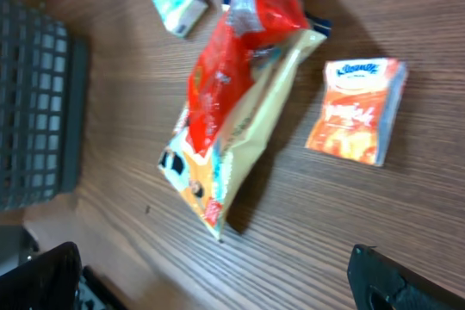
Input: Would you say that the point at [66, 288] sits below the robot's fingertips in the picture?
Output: yes
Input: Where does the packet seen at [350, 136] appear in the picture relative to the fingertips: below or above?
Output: above
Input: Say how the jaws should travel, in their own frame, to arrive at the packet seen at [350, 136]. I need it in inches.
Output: 3.8 inches right, 0.0 inches up and 4.5 inches forward
